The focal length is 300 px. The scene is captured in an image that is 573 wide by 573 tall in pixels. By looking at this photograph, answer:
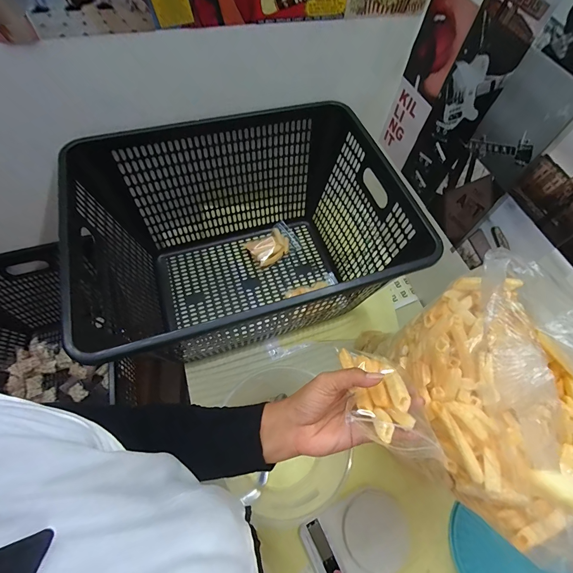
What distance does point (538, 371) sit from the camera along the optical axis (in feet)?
0.803

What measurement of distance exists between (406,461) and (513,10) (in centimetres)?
77.9

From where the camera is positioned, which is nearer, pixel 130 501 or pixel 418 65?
pixel 130 501

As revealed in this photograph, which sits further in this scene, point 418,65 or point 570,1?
point 418,65

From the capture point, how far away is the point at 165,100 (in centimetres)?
59.3

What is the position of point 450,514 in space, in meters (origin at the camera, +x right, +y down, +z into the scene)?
(0.311, 0.433, 0.579)

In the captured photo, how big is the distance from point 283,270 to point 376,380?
0.542 m

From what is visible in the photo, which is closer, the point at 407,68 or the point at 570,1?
the point at 570,1

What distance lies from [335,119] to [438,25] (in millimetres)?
228

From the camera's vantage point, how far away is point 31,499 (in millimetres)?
175

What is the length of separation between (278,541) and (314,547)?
65 millimetres

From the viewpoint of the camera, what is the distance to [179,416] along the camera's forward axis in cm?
38.0

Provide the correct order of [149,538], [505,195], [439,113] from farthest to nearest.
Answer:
[439,113], [505,195], [149,538]

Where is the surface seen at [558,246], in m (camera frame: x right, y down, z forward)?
(0.404, -0.060, 0.453)

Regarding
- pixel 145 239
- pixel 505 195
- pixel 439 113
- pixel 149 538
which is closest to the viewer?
pixel 149 538

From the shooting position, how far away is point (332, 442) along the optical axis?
31.6 centimetres

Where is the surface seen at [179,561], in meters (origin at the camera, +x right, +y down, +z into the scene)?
(-0.076, 0.194, 0.215)

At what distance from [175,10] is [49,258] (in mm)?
634

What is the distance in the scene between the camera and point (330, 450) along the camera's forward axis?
314 mm

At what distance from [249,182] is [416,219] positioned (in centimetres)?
41.9

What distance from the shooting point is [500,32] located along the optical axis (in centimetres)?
45.3

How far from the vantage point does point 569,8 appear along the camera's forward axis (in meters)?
0.372

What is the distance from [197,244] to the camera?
2.717 ft
